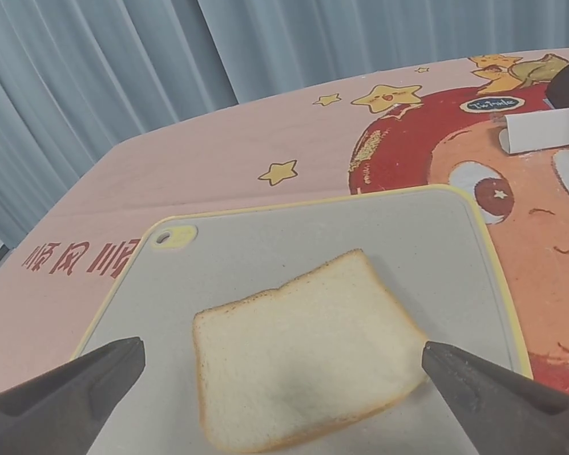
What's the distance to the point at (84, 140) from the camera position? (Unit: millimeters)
1192 mm.
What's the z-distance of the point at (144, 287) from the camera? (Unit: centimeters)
20.5 cm.
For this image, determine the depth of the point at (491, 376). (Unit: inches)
2.6 in.
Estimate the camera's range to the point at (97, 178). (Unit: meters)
0.438 m.
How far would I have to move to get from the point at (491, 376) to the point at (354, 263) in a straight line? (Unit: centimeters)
9.7 cm.
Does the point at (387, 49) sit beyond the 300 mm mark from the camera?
Yes.
